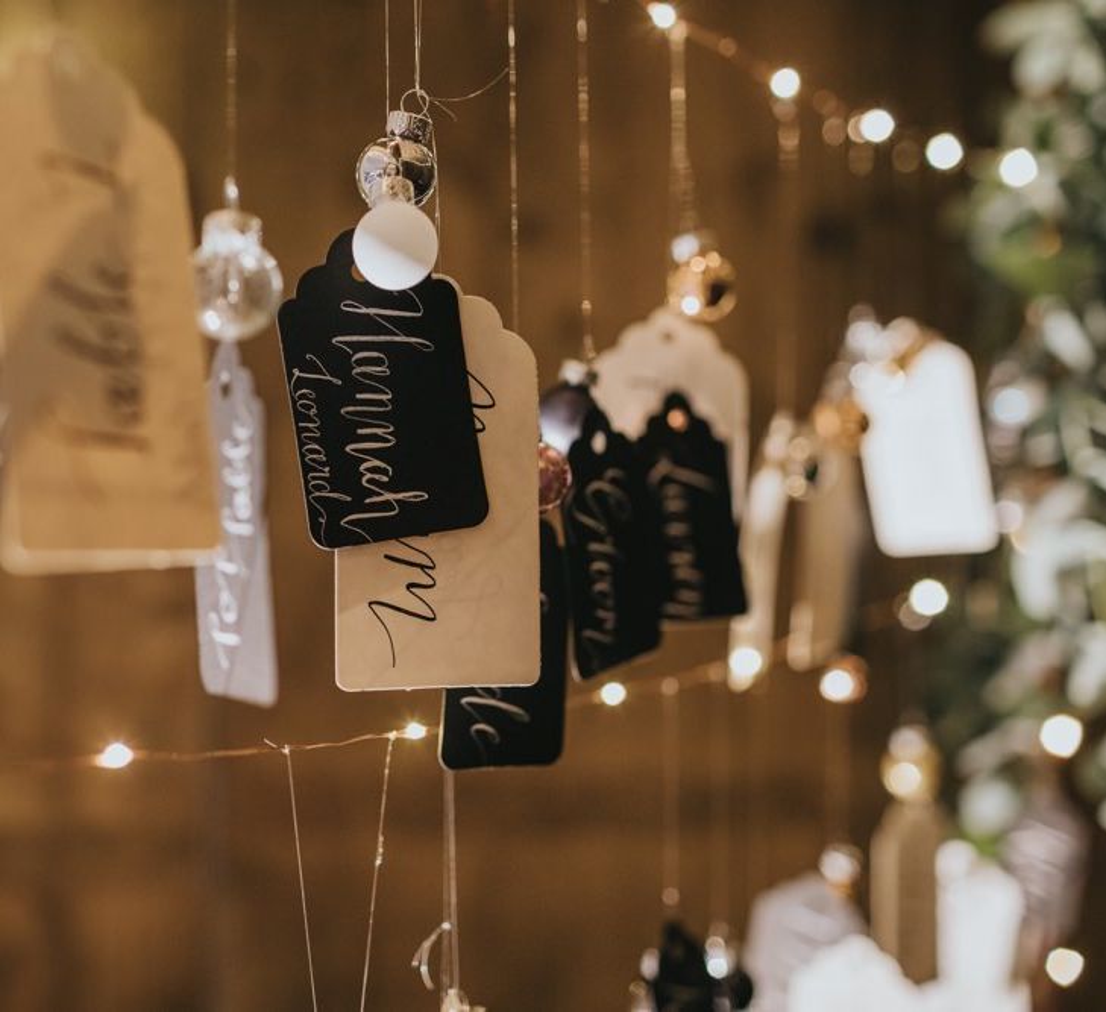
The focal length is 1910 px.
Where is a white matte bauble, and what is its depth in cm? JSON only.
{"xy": [395, 245], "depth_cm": 43.6}
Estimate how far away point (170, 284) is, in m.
0.40
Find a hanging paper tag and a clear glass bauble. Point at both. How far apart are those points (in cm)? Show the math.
Hanging paper tag: at (457, 571), depth ~ 45.8 cm
Clear glass bauble: at (234, 276), depth ~ 46.7 cm
Difference in the image plane ~ 9.0 cm
Depth difference = 46.7 - 45.8 = 0.9 cm
Straight-line distance = sqrt(difference in the image plane**2 + depth difference**2) = sqrt(9.0**2 + 0.9**2) = 9.0 cm
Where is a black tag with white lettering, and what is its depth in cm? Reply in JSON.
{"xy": [378, 405], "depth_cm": 44.7}
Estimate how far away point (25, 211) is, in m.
0.37
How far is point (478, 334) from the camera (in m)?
0.46
